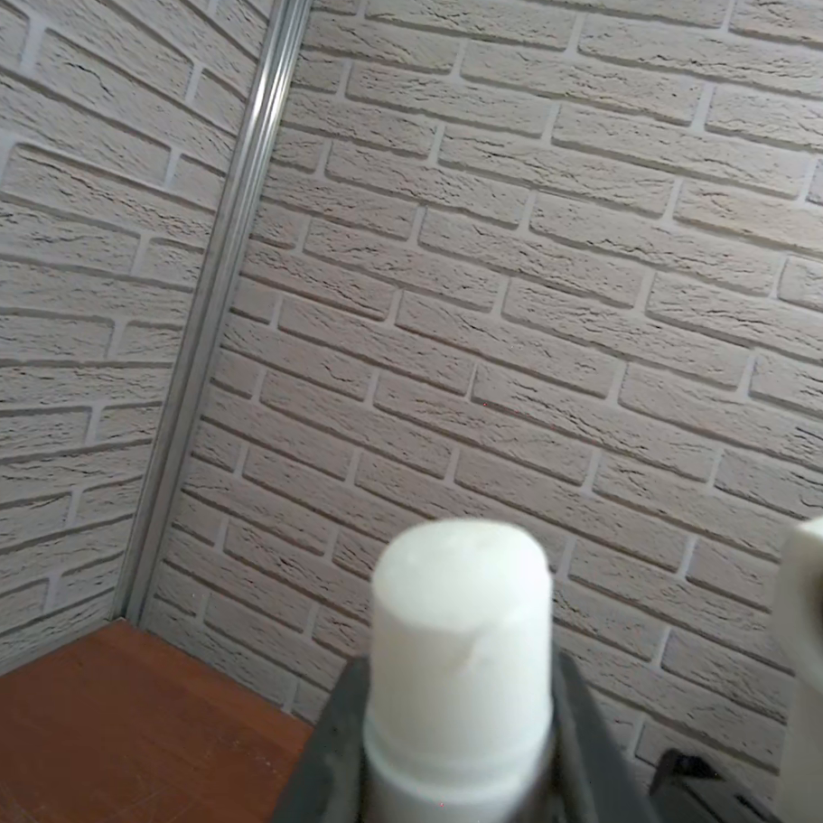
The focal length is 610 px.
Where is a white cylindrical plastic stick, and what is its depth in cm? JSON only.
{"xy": [461, 697], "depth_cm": 7.1}
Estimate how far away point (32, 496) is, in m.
0.636
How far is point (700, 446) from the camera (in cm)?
62.2
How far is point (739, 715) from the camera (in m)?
0.609
